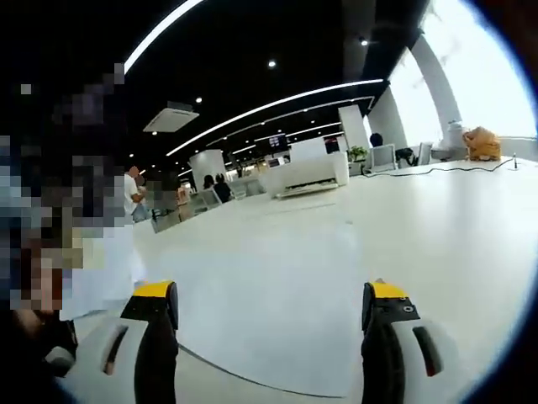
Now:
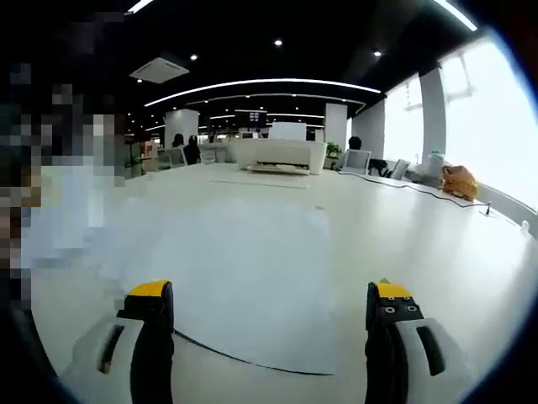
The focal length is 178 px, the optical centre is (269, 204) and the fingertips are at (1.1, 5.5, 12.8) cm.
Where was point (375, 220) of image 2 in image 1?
[407, 216]
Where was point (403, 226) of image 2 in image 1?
[438, 214]
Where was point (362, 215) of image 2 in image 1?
[392, 217]
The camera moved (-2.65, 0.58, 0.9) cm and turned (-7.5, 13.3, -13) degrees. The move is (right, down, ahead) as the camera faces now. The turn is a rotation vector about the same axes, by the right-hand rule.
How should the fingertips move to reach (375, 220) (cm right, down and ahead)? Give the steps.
In image 1: (407, 216)
Lens distortion: too large to triangulate
Depth ≈ 27.2 cm
Right of the camera ≈ 18.7 cm
Down from the camera ≈ 2.8 cm
Offset = (right, down, depth) - fingertips = (18.7, 2.8, 27.2) - (1.1, 5.5, 12.8) = (17.6, -2.7, 14.4) cm
Between the fingers? no
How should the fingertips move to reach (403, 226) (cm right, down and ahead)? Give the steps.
In image 1: (438, 214)
Lens distortion: too large to triangulate
Depth ≈ 24.6 cm
Right of the camera ≈ 23.6 cm
Down from the camera ≈ 3.8 cm
Offset = (right, down, depth) - fingertips = (23.6, 3.8, 24.6) - (1.1, 5.5, 12.8) = (22.5, -1.7, 11.8) cm
Between the fingers? no
